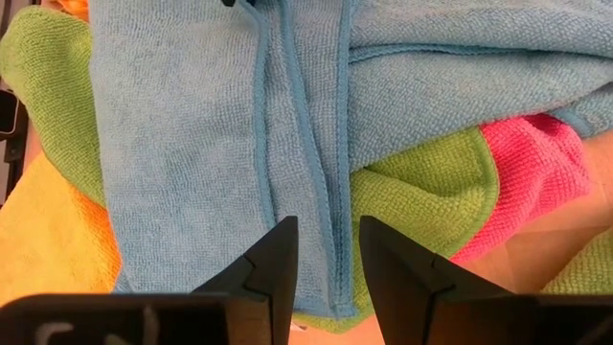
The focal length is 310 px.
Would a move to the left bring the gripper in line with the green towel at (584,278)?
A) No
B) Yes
A)

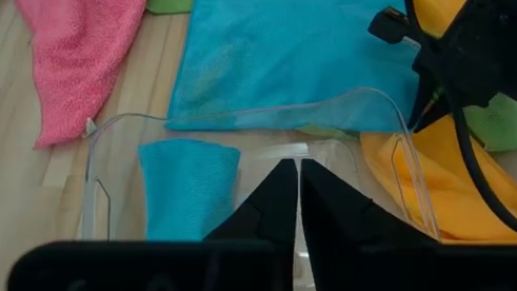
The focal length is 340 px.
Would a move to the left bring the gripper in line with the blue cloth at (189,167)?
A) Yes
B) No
A)

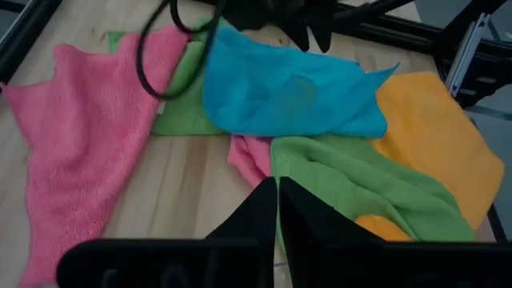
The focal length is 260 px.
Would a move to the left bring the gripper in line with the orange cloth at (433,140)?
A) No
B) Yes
A)

